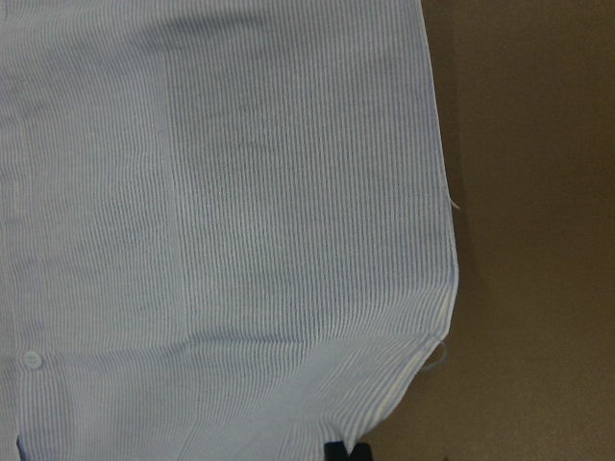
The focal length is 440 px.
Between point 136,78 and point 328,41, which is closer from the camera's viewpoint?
point 328,41

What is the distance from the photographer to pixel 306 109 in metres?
0.244

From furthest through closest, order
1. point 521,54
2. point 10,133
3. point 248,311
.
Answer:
point 10,133, point 248,311, point 521,54

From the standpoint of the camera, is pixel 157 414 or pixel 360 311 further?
pixel 157 414

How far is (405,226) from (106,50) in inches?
8.03

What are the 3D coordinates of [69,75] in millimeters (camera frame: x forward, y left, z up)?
(272, 146, 94)

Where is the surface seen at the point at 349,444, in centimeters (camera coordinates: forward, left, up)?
(16.4, -1.5, -8.0)

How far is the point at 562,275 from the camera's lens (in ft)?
0.732

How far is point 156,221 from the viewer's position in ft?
0.880

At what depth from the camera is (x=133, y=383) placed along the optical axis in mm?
281

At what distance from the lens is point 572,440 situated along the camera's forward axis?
0.228m

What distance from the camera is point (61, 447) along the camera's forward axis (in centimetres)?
29.8

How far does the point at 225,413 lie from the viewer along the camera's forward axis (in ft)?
0.871

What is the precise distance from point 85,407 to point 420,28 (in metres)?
0.307

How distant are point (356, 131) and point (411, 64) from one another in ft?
0.143

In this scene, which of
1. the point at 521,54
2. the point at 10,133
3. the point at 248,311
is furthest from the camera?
the point at 10,133

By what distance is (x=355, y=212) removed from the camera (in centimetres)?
24.3

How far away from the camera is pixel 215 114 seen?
25.5 centimetres

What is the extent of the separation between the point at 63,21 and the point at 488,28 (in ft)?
0.808

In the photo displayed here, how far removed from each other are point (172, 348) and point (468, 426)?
0.577ft

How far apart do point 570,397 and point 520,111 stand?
5.81 inches

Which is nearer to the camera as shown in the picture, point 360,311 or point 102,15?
point 360,311

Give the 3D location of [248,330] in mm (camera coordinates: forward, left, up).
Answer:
(260, 35, -60)
